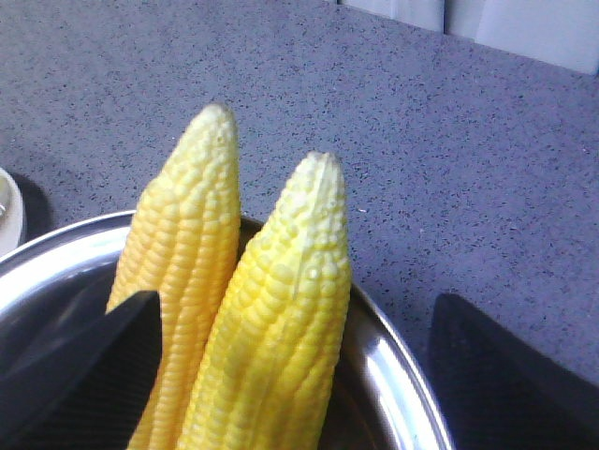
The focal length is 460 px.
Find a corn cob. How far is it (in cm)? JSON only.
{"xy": [180, 252], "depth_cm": 16.6}
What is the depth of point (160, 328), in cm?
11.5
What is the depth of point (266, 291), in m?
0.151
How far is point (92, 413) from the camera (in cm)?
8.0
